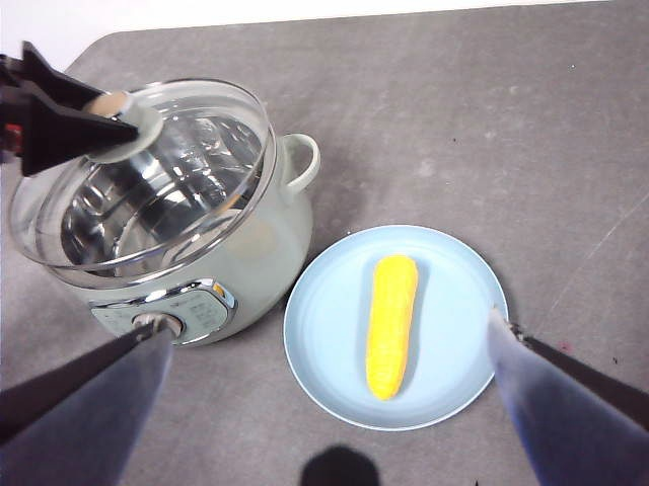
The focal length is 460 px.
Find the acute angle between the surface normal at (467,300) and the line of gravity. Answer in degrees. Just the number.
6
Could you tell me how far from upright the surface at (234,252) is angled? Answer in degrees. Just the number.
9
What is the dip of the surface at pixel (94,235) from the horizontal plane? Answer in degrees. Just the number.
73
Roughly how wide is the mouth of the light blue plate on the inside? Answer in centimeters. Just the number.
18.6
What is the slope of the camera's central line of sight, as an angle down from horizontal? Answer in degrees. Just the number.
51
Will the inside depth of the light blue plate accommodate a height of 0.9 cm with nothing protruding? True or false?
True
